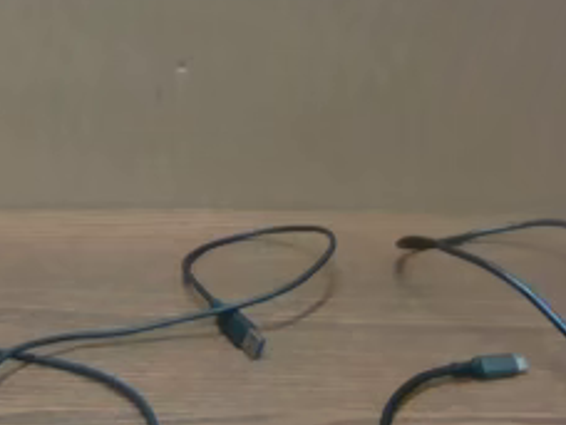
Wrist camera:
Q: Need to know the nearer one: point (x=410, y=120) or point (x=93, y=359).
A: point (x=93, y=359)
Q: What's the range from the camera to point (x=376, y=349), in inches? Number only.
A: 18.7
Q: Work out how far point (x=93, y=359) is from point (x=376, y=349). [inches] Number only.
A: 6.3
Q: Need depth of point (x=398, y=88) from the camera. [inches] Number only.
A: 24.5
Q: Estimate the distance from the camera to point (x=400, y=11). [inches] Number only.
A: 23.7
